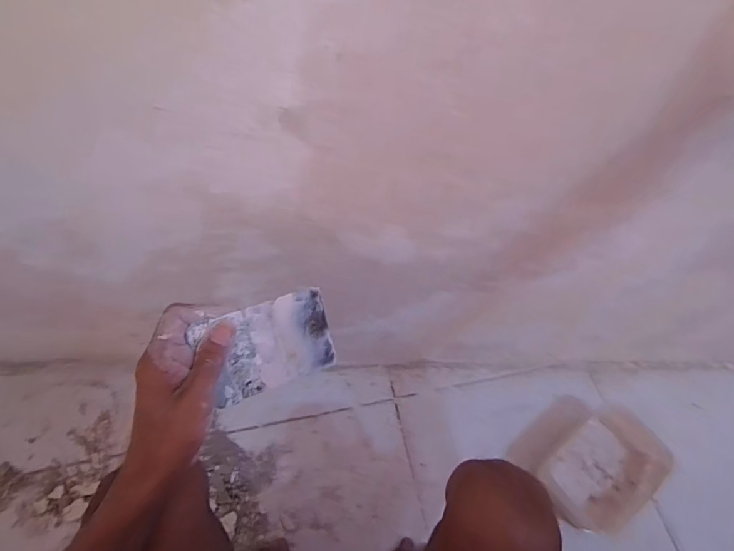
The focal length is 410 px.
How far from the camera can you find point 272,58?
280mm

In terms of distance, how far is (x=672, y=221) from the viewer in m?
0.440

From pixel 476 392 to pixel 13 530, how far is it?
83.4cm

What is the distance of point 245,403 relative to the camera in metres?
0.773

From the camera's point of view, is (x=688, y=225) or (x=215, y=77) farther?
(x=688, y=225)

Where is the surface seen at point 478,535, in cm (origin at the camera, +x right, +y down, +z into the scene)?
(9.4, 21.8, 34.8)

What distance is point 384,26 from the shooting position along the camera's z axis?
26.3cm

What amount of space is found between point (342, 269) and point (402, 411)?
38.5 centimetres

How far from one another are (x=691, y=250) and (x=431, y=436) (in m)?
0.507

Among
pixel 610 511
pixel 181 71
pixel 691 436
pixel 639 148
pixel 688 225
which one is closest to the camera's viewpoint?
pixel 181 71

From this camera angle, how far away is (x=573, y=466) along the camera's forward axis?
2.407 feet

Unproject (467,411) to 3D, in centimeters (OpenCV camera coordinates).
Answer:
(19.3, 26.1, 79.4)

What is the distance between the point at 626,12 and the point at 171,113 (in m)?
0.321

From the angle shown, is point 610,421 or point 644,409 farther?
point 644,409

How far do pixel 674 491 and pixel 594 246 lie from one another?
69.2cm

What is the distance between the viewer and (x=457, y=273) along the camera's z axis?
536 millimetres

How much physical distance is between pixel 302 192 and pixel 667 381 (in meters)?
0.912

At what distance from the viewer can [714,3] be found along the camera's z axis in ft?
0.836

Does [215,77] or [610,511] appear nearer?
[215,77]

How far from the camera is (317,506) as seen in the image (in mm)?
728

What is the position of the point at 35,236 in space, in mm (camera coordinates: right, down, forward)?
(-369, -43, 461)

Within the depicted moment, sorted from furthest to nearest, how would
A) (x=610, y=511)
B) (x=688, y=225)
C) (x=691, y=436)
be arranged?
(x=691, y=436), (x=610, y=511), (x=688, y=225)

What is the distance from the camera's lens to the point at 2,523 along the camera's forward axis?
0.687 metres
